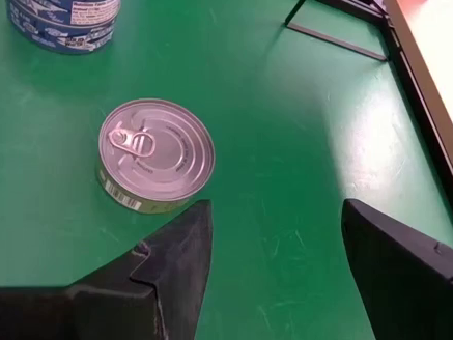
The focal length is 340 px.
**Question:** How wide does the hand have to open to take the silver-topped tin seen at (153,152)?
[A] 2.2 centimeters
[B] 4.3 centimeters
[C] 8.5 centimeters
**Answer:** [C] 8.5 centimeters

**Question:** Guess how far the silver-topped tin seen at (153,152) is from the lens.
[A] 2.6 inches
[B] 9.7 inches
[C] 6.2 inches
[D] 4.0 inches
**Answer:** [B] 9.7 inches

